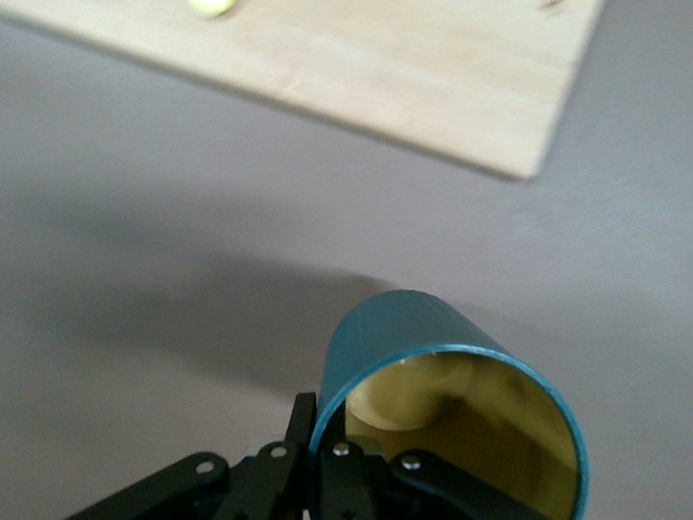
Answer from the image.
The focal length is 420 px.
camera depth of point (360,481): 9.8cm
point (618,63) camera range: 23.8cm
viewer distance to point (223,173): 25.4cm
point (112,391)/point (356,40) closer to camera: point (356,40)
